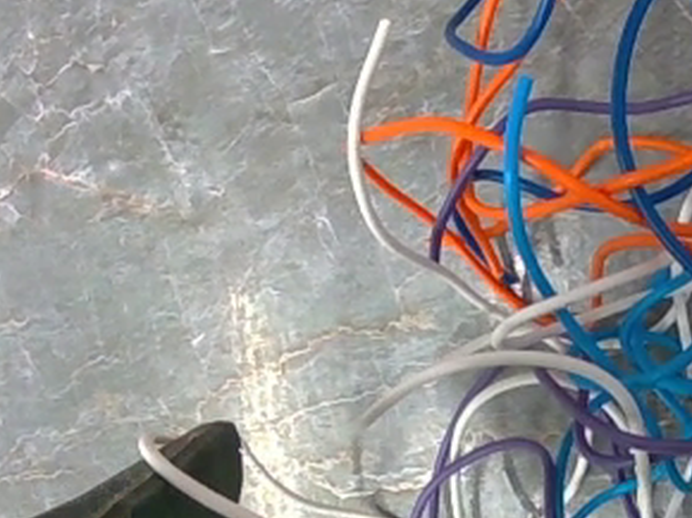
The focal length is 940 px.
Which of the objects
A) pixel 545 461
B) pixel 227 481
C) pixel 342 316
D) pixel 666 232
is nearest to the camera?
pixel 666 232

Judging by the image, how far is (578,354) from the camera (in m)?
0.156

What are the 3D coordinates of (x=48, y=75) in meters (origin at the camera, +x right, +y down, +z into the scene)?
(-0.068, -0.042, 0.236)

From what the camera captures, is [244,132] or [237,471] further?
[244,132]

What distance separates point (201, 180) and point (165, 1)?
39 mm

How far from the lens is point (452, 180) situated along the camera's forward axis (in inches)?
6.73

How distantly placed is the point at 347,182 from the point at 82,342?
0.276 ft

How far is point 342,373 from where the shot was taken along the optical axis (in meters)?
0.196

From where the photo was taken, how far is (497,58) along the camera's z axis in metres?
0.166

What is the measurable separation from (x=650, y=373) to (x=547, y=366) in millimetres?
17

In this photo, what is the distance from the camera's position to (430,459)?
0.186 meters

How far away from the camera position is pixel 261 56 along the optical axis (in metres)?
0.202

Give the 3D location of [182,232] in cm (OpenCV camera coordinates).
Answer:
(-3.5, -0.5, 21.7)

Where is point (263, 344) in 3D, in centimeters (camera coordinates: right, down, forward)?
(-1.7, 1.9, 20.7)

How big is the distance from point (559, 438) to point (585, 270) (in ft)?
0.105

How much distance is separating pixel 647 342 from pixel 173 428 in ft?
0.385

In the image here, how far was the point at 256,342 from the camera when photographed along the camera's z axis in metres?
0.208

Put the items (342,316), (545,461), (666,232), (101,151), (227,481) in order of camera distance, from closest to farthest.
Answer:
(666,232)
(227,481)
(545,461)
(342,316)
(101,151)

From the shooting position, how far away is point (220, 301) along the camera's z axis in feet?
0.697

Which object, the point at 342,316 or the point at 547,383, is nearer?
the point at 547,383

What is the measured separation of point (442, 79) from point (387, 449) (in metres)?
0.075

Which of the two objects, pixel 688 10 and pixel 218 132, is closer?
pixel 688 10

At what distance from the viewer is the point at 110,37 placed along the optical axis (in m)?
0.224
